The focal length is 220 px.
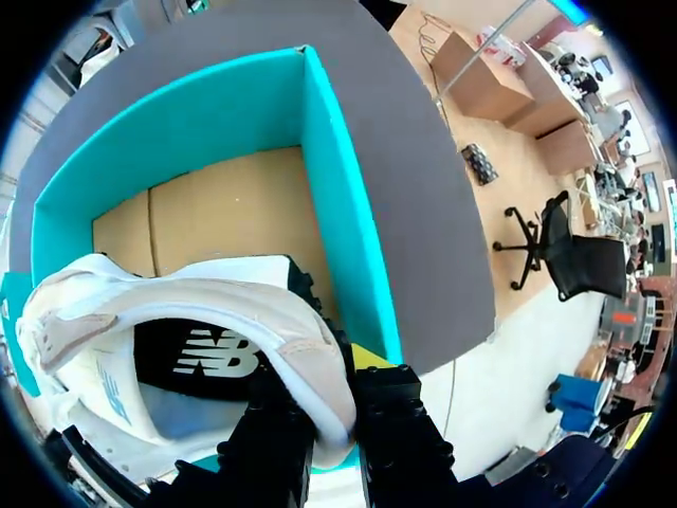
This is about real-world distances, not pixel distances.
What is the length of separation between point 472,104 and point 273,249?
1743 mm

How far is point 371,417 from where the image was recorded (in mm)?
61

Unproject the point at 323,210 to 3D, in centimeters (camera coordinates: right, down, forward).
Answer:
(-1.2, -4.6, 20.5)

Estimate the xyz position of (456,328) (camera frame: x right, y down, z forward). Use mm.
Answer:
(169, 97, 272)

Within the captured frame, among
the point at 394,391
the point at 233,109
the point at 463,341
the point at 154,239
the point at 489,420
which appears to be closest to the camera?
the point at 394,391

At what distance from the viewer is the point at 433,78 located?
1.19 meters

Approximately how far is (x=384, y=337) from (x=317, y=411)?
2.27 inches

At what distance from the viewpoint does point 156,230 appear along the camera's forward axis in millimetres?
210

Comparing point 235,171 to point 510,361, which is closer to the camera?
point 235,171

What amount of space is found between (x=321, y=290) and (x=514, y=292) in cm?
162.1

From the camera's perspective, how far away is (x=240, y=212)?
0.23 m

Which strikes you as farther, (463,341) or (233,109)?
(463,341)

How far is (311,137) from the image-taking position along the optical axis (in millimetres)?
174

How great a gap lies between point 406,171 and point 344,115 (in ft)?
0.37

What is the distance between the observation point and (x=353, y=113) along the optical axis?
0.26m

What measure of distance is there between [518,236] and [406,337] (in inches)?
63.01

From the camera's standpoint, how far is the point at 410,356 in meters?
0.26

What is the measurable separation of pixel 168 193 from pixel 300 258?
193 millimetres

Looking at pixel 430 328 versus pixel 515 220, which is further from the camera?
pixel 515 220

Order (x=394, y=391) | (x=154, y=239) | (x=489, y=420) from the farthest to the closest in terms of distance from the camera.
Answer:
1. (x=489, y=420)
2. (x=154, y=239)
3. (x=394, y=391)

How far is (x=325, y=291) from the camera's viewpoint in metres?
0.24

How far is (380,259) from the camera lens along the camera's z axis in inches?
4.38

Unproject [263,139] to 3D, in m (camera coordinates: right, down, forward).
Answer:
(-0.079, -0.132, 0.211)
